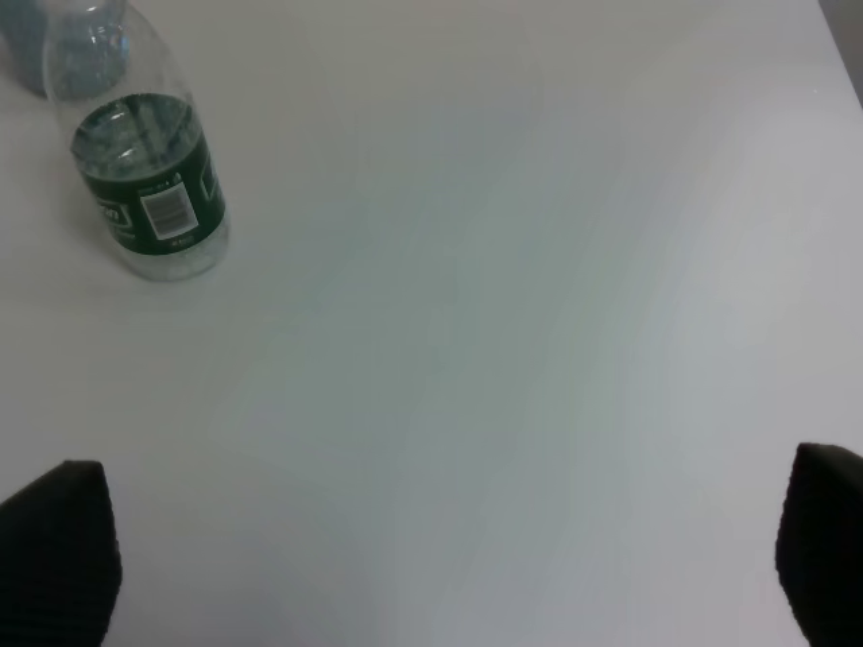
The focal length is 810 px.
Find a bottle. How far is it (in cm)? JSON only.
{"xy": [142, 177], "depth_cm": 34.4}
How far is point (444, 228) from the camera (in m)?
0.428
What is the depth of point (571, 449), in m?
0.353
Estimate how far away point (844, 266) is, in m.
0.415
